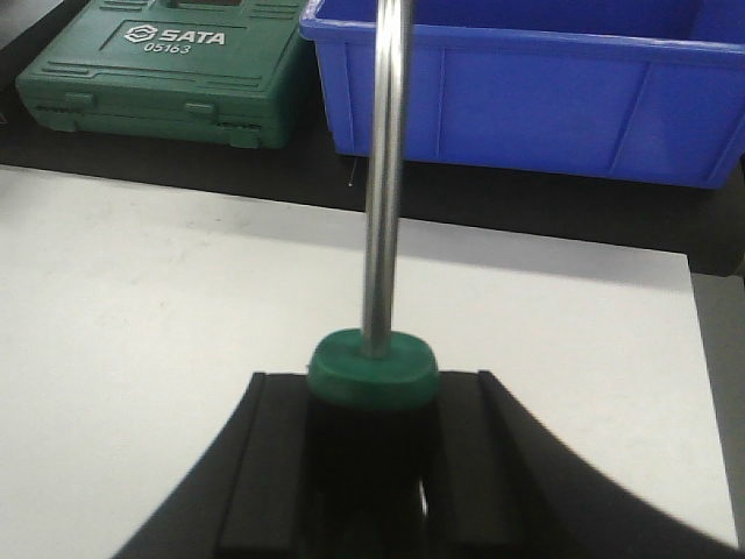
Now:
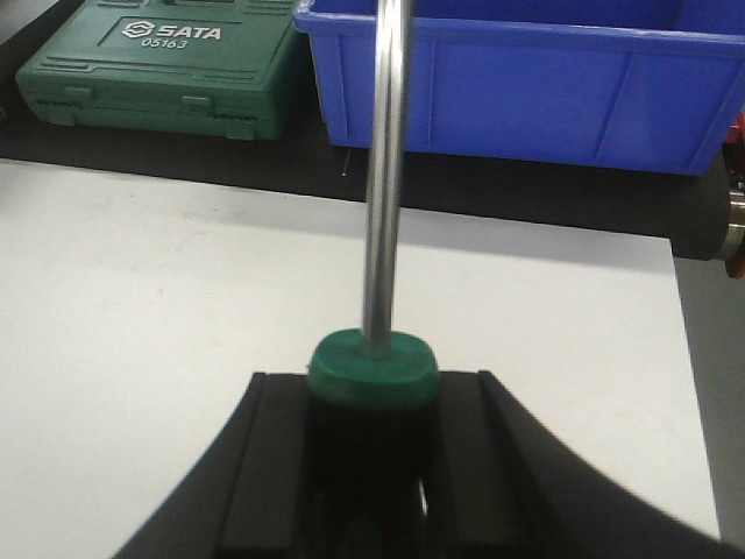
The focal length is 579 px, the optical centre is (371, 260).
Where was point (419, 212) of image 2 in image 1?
[427, 224]
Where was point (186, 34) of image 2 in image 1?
[190, 38]
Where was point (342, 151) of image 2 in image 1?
[348, 161]
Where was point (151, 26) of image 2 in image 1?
[154, 30]
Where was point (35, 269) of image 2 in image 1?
[33, 280]
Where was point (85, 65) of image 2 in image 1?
[86, 71]
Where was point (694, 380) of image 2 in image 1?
[713, 404]
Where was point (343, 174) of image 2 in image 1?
[349, 184]
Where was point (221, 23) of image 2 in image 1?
[225, 28]
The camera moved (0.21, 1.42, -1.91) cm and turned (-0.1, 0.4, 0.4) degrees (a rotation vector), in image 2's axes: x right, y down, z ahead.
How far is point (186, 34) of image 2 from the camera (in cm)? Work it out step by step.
Match in image 1: (190, 38)
Lens distortion: small
Corrected for the turn = (190, 38) rotated by (0.1, -0.4, -0.4) degrees = (184, 38)
Shift in y = 38 - 34 = 4 px, too small to triangulate
Depth by eye: about 80.1 cm
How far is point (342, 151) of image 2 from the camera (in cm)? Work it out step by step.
Match in image 1: (348, 161)
Lens distortion: small
Corrected for the turn = (348, 161) rotated by (0.1, -0.4, -0.4) degrees = (343, 160)
Shift in y = 160 - 151 = 9 px, too small to triangulate
Depth by eye: about 74.5 cm
